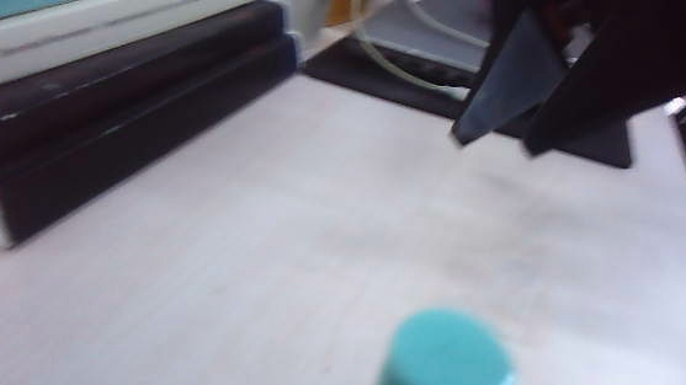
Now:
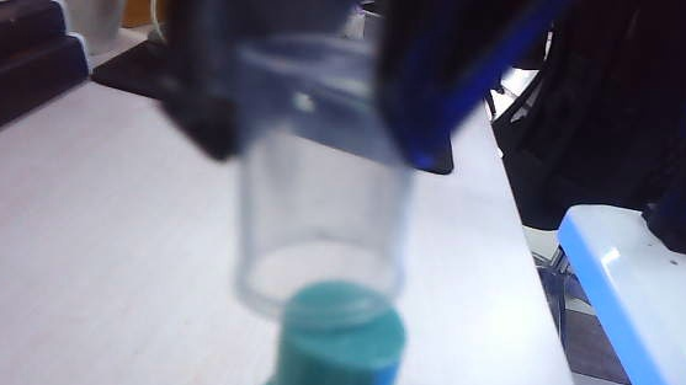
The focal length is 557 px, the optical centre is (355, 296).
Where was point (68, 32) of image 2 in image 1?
[289, 30]
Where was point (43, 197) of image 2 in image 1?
[273, 170]
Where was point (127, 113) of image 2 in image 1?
[331, 103]
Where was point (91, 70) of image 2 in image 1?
[299, 64]
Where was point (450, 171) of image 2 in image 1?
[628, 166]
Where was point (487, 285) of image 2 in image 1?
[668, 279]
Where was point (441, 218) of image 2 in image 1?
[621, 212]
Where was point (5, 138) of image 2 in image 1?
[240, 121]
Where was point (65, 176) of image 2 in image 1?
[288, 154]
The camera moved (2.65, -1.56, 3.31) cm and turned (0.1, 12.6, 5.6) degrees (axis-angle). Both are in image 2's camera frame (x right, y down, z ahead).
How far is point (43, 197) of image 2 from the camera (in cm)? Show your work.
Match in image 1: (273, 170)
Lens distortion: small
With the camera's turn undone = (273, 170) rotated by (-0.1, -12.6, -5.6) degrees = (129, 179)
Disparity in x = 129 - 43 = 86 px
Pixels from centre = 129 - 355 = -226 px
Depth = (focal length * move right - pixels from centre * move ahead) / disparity = (557 * 2.65 - (-226) * 3.31) / 86 = (1476.05 - (-748.06)) / 86 = 2224.11 / 86 = 25.9 cm
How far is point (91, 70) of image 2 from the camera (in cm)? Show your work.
Match in image 1: (299, 64)
Lens distortion: small
With the camera's turn undone = (299, 64) rotated by (-0.1, -12.6, -5.6) degrees = (146, 66)
Disparity in x = 146 - 91 = 55 px
Pixels from centre = 146 - 355 = -209 px
Depth = (focal length * move right - pixels from centre * move ahead) / disparity = (557 * 2.65 - (-209) * 3.31) / 55 = (1476.05 - (-691.79)) / 55 = 2167.84 / 55 = 39.4 cm
